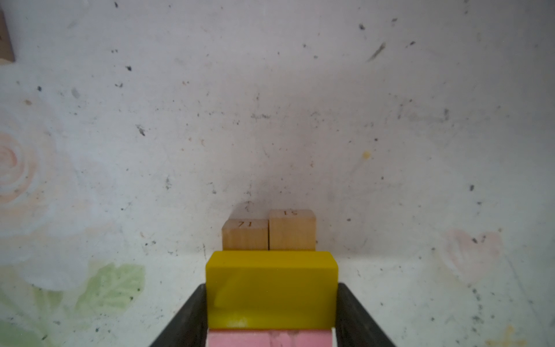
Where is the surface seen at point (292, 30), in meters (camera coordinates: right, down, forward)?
(0.010, -0.074, 0.101)

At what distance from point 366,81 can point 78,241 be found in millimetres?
189

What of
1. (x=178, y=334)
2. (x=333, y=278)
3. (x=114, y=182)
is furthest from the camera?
(x=114, y=182)

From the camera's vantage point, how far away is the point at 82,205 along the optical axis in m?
0.115

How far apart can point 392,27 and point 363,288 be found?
5.43 inches

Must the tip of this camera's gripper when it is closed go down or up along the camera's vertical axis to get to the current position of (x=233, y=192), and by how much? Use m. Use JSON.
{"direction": "up", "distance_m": 0.045}

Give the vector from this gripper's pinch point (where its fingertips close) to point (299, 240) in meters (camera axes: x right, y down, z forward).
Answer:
(0.015, -0.023, 0.007)

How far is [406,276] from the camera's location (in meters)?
0.120

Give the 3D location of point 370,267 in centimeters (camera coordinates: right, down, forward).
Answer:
(6.0, 4.8, 11.9)

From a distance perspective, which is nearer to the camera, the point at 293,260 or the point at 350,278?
the point at 293,260

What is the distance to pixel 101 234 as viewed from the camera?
118 millimetres

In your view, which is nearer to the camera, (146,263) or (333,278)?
(333,278)

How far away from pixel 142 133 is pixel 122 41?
0.045 meters

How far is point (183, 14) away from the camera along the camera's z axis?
0.100 m

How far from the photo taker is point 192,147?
0.361 feet

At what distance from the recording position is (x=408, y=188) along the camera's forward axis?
11.2 cm

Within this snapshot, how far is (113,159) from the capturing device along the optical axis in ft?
0.365

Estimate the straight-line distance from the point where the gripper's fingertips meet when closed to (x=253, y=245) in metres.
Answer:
0.023

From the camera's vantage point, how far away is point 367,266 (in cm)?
11.9

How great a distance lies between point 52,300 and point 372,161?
215 mm

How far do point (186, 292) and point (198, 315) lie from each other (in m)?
0.057

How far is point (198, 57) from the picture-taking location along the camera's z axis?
0.103 m

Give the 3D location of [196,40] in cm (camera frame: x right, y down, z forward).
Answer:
(-4.0, -7.0, 10.2)

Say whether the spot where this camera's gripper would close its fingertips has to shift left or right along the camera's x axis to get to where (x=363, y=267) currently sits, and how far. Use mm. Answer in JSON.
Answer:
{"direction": "right", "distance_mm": 57}

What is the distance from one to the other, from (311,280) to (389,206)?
0.063 meters

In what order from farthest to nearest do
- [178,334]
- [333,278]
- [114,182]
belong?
1. [114,182]
2. [333,278]
3. [178,334]
